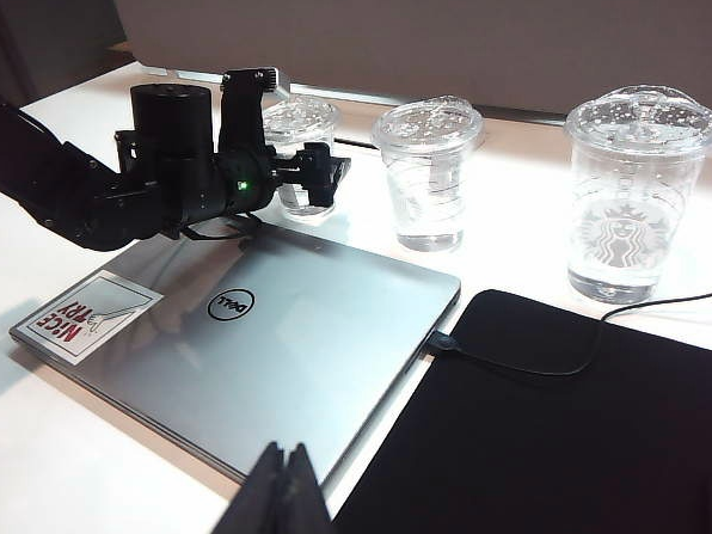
the laptop at x=239, y=345 lateral offset from jaws: 7.4cm left
tool tip to the white sticker: 42.7cm
lens-to-laptop at x=239, y=345 distance: 42.1cm
